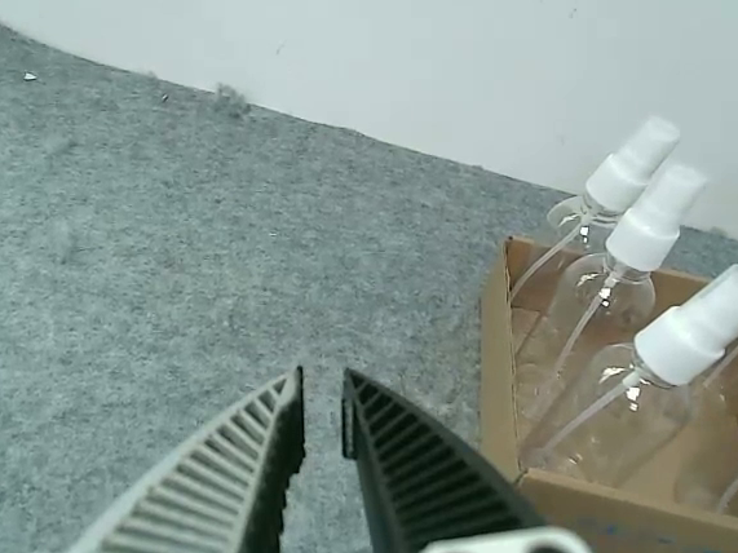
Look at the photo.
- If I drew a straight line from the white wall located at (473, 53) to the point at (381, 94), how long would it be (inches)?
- 3.6 in
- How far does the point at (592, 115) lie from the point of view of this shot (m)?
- 0.544 m
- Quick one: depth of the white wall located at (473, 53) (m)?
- 0.522 m
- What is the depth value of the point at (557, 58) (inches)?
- 20.2 in
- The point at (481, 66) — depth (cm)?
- 52.9 cm
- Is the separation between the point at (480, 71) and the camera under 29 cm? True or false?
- false
